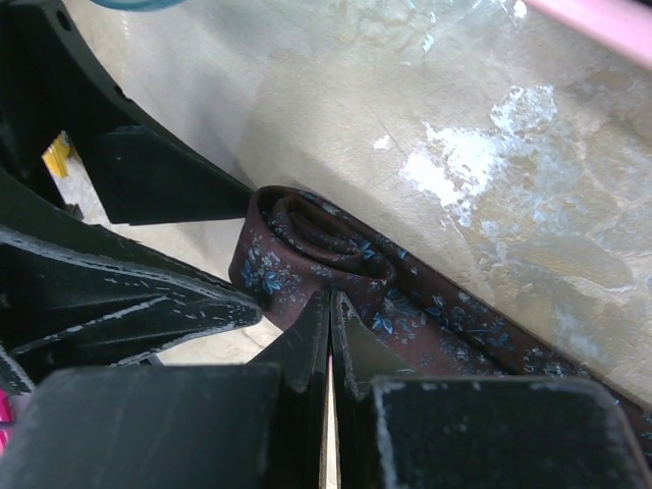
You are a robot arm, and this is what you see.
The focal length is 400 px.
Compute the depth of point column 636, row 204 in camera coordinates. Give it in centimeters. 12.2 cm.
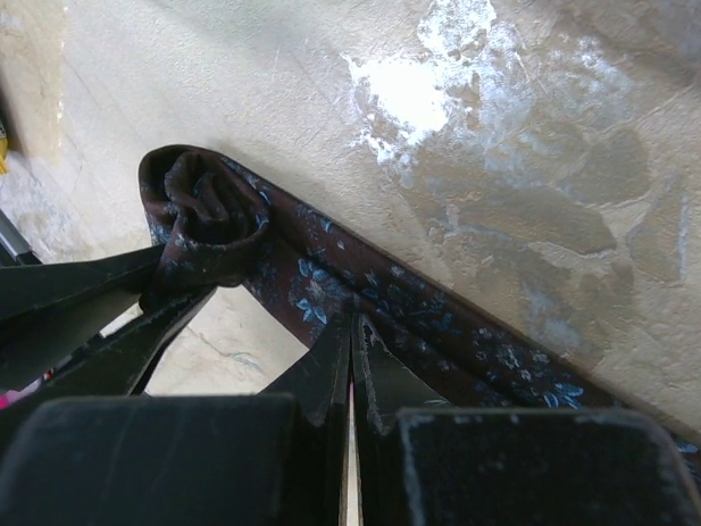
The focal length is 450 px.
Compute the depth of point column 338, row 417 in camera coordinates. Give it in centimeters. 6.9 cm.
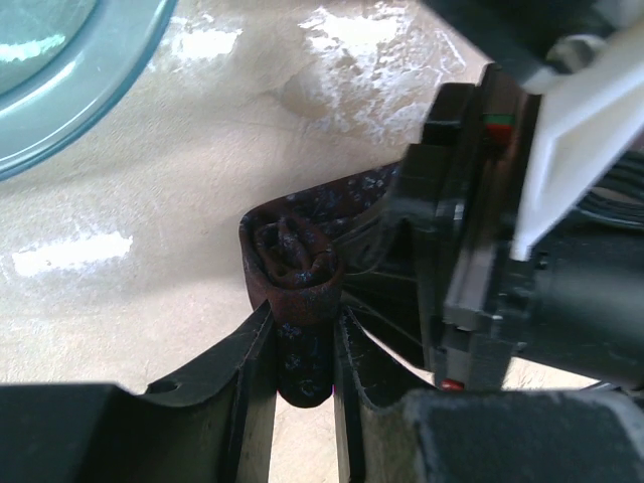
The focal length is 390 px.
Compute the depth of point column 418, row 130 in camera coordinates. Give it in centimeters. 20.5 cm.
